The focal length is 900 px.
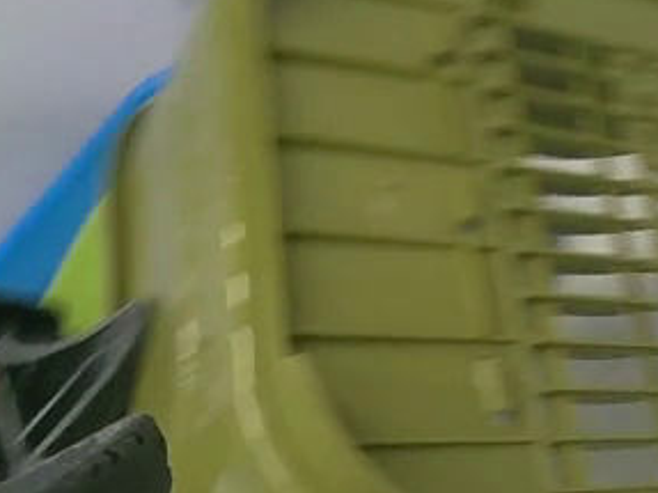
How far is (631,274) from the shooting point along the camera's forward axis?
0.30 meters

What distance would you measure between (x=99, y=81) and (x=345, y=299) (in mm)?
766

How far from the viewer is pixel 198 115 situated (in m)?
0.31

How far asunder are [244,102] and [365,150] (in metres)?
0.04

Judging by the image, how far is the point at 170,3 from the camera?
101.7cm

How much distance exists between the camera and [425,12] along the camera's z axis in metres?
0.32

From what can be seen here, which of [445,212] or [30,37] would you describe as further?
[30,37]

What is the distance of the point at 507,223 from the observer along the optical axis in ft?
0.95

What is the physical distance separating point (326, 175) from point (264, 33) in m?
0.05

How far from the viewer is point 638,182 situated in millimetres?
317

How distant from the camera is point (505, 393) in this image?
260mm

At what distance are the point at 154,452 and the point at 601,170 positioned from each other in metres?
0.22

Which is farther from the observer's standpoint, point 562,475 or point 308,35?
point 308,35

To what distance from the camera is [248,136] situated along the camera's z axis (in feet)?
0.88

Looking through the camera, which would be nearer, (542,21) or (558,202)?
(558,202)

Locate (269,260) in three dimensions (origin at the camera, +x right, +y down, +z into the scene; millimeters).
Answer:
(-16, 4, 252)

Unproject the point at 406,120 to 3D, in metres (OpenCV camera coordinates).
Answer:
(0.026, -0.041, 0.298)

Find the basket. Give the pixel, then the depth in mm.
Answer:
(450, 225), 285 mm
